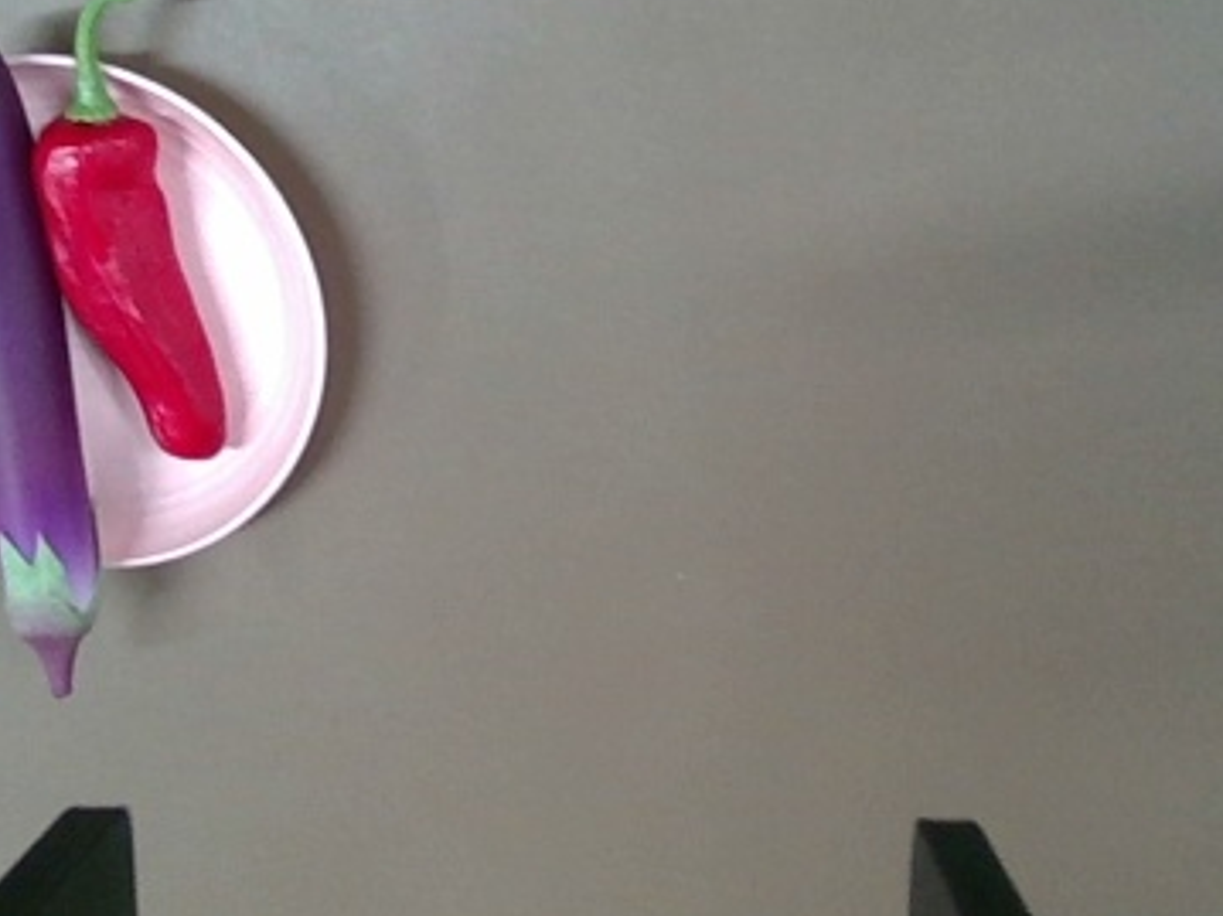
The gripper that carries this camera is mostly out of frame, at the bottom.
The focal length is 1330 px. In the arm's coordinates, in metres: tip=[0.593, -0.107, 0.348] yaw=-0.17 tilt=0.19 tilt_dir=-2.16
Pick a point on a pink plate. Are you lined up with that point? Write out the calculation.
Pink plate: pixel (240, 297)
Spot straight below the gripper: (651, 321)
Error right in the picture ≈ -0.159 m
Error up in the picture ≈ 0.010 m
Picture right, in the arm's axes = (cos(yaw), sin(yaw)) = (cos(-0.17), sin(-0.17)) = (0.986, -0.169)
Picture up, in the arm's axes = (-sin(yaw), cos(yaw)) = (0.169, 0.986)
Move = error right * picture right + error up * picture up = -0.159 * (0.986, -0.169) + 0.010 * (0.169, 0.986) = (-0.155, 0.037) m
New position = tip + move = (0.593, -0.107) + (-0.155, 0.037) = (0.438, -0.070) m
Length of the move = sqrt((-0.155)^2 + 0.037^2) = 0.159 m
Lined up (within 0.02 m)? 0.159 >= 0.02, so no
